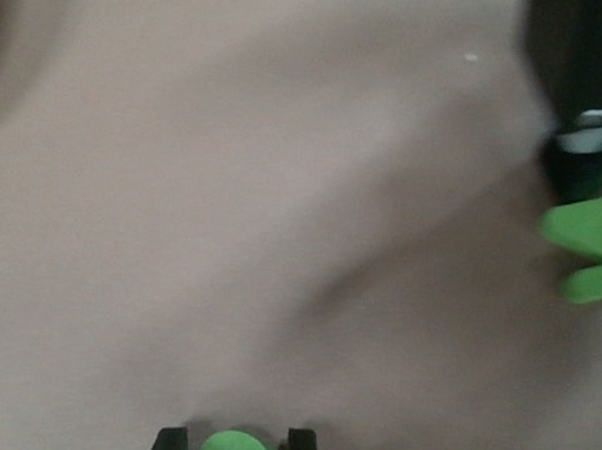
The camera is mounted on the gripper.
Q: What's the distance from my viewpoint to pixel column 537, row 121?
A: 20.1 centimetres
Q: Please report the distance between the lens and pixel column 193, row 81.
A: 19.8 centimetres
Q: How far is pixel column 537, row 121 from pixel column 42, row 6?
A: 17.3 centimetres
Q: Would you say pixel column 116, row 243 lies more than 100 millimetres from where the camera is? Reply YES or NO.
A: YES
